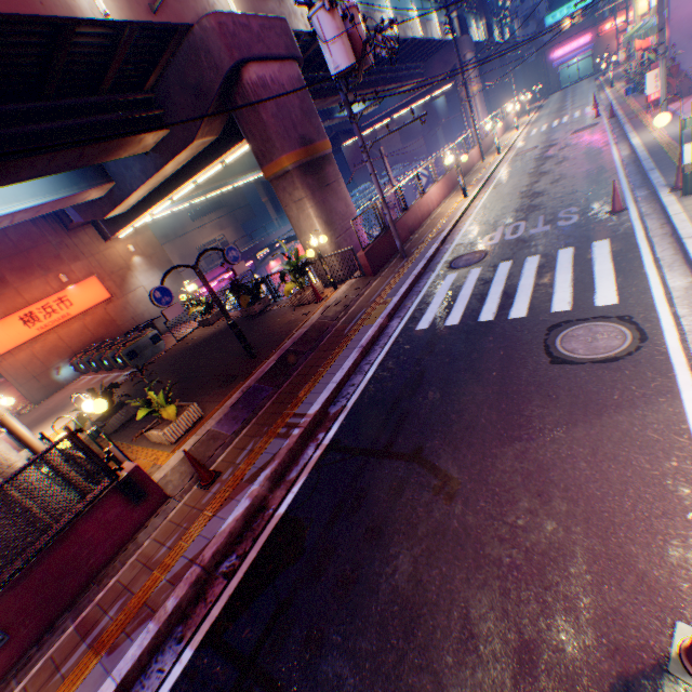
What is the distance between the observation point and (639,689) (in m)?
2.59

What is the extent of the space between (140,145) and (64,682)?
51.2 ft

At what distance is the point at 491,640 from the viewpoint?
10.4 ft

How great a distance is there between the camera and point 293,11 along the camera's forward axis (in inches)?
567

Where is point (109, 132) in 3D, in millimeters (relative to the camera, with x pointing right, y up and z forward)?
(-7959, 7194, 11656)

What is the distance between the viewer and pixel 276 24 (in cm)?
1231

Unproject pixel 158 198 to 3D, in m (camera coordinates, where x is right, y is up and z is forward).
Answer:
(-9.76, 7.68, 18.00)

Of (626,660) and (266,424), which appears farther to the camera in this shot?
(266,424)

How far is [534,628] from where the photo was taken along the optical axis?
10.2 ft

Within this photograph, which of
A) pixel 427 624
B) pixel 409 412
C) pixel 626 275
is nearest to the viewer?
pixel 427 624

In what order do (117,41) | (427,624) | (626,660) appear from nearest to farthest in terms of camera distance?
(626,660) → (427,624) → (117,41)

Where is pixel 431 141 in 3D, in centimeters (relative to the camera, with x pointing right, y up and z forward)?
(1239, 2954, 4988)

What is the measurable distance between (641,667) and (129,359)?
18525 millimetres

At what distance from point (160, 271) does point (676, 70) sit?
101ft

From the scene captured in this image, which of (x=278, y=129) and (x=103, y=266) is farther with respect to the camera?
(x=103, y=266)

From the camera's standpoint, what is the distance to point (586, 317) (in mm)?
6383

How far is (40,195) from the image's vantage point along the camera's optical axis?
14344mm

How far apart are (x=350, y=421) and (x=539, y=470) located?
338 cm

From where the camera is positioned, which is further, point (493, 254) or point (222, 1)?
point (222, 1)

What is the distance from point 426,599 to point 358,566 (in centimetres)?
93

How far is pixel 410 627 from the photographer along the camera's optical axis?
139 inches

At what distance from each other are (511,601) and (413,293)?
852 centimetres

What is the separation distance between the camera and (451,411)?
584 cm
